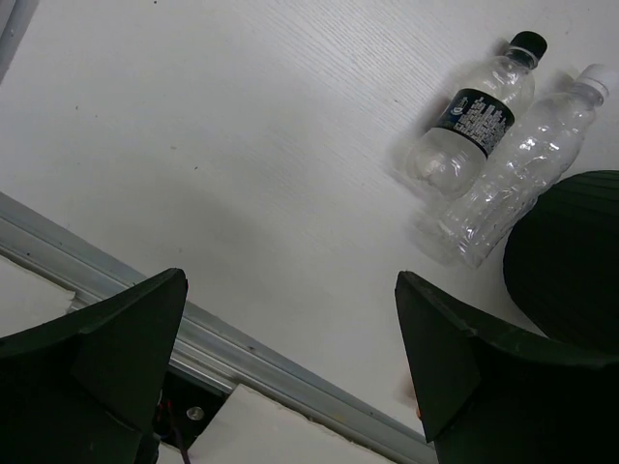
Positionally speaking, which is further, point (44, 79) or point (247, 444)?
point (247, 444)

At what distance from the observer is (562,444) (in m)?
0.058

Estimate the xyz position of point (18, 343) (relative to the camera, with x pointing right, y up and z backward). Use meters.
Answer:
(-0.057, -0.022, -0.075)

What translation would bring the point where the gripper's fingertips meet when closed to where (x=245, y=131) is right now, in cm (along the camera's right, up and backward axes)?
(-4.9, 11.6, -21.4)

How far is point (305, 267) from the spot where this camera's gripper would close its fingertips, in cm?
26.0

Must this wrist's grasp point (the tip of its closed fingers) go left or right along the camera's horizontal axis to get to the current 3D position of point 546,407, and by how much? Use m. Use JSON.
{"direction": "right", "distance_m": 0.043}

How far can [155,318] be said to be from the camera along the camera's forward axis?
120 millimetres

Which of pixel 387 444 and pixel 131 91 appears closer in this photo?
pixel 131 91

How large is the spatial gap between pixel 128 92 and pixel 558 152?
15.22 inches

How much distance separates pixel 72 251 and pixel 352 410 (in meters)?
0.374

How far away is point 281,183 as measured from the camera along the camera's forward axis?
0.380 metres

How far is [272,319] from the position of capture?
42.6 cm

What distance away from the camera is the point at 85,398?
0.272 ft

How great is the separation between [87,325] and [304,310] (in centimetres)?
34.6

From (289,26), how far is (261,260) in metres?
0.226

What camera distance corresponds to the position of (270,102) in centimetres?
35.7

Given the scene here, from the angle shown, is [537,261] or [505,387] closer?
[505,387]

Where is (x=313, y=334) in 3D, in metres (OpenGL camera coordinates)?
(0.013, -0.114, -0.435)

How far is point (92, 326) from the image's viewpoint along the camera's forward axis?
0.088 m

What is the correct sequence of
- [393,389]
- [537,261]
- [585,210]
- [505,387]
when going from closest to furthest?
[505,387], [585,210], [537,261], [393,389]

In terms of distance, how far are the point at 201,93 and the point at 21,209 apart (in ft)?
0.721

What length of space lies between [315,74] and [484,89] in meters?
0.147

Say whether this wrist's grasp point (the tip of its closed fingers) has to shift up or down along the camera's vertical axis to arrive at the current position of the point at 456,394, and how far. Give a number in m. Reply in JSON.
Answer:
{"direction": "down", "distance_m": 0.022}

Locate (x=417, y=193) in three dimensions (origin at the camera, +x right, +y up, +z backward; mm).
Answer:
(118, 43, -390)

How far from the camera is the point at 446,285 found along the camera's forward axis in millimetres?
424

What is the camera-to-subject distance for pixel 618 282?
26.6cm

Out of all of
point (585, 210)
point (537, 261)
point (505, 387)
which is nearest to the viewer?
point (505, 387)
